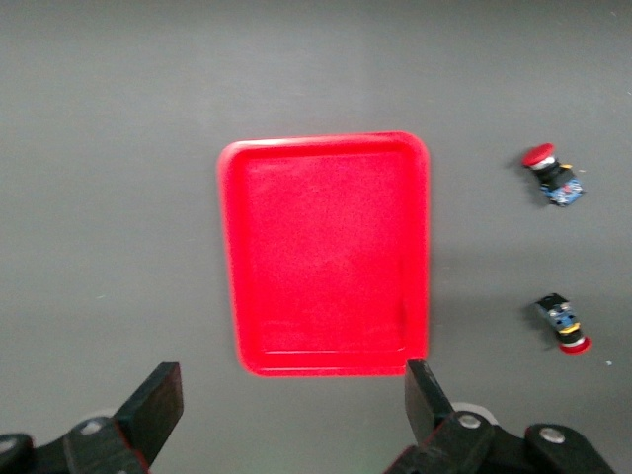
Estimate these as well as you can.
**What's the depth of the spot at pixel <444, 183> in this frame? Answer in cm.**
50.8 cm.

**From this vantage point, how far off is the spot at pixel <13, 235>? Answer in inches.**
22.1 in.

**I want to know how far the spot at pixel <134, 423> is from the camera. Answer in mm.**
115 mm.

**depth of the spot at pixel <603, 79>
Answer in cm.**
47.0 cm.

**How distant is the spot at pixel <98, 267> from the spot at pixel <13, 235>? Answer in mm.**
134 mm.

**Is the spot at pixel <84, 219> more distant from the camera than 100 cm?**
Nope.

